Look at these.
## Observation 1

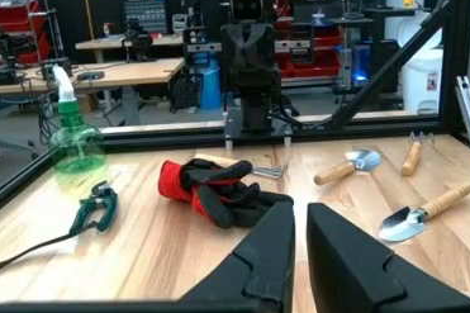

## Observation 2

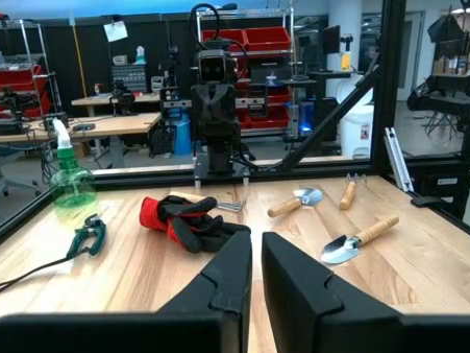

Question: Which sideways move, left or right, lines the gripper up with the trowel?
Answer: Right

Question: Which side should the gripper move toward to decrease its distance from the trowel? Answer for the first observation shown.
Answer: Right

